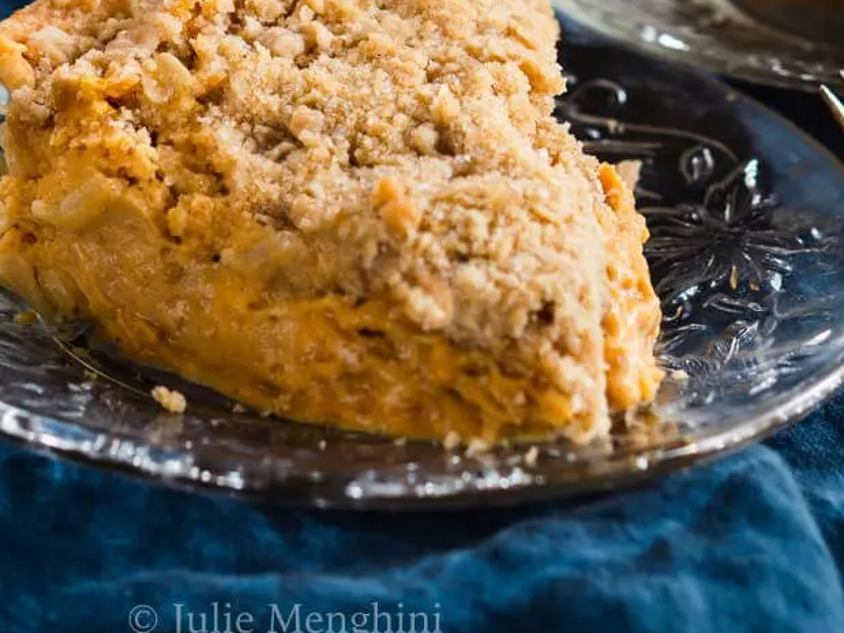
1. So is the slice of pumpkin pie seen at (323, 167) further from the camera than 83cm, would you say? Return a boolean.
false
2. What's the depth to the point at (168, 441) in cm? No need to be exact.
about 43cm
3. So how far away from us is the point at (261, 319) in this picture in cm? No need to be exact.
about 45cm
4. depth of the point at (554, 531)
(in cm) No need to be exact.
about 44cm
5. what depth is the point at (533, 79) at
(in cm) No need to be exact.
about 48cm
6. Please compute the straight-line distance between the point at (533, 79) and the slice of pumpkin pie seen at (323, 167). (in cm) No need to be exact.
about 4cm
